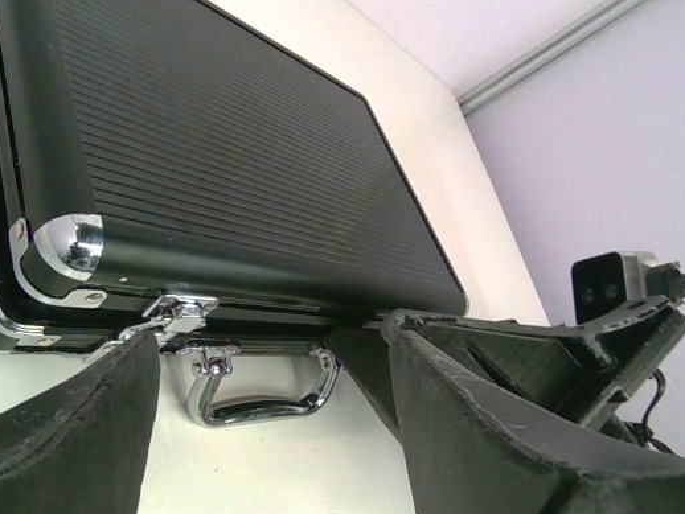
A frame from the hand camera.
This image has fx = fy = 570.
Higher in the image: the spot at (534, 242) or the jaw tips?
The spot at (534, 242).

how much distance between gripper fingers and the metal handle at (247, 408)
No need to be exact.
16 centimeters.

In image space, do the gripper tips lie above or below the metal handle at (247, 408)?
Above.

